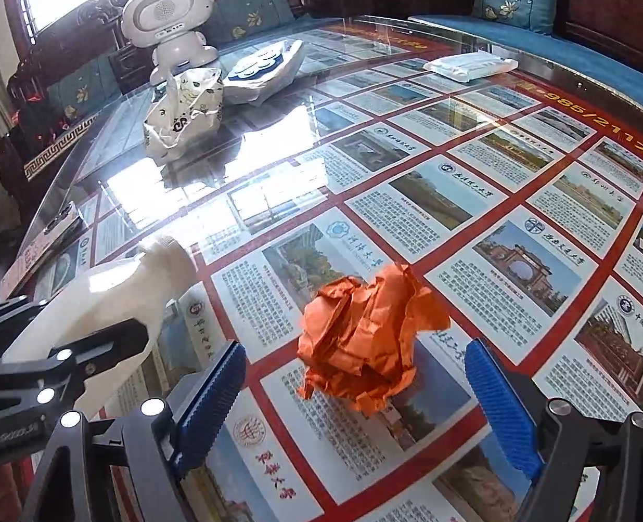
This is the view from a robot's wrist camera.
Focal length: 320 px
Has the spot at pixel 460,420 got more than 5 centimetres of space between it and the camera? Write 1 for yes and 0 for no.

1

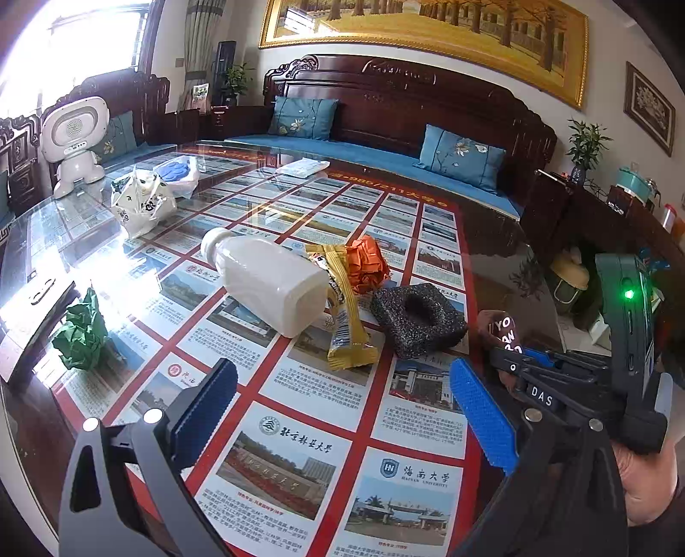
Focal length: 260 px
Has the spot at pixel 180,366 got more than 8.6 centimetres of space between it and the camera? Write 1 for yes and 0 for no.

1

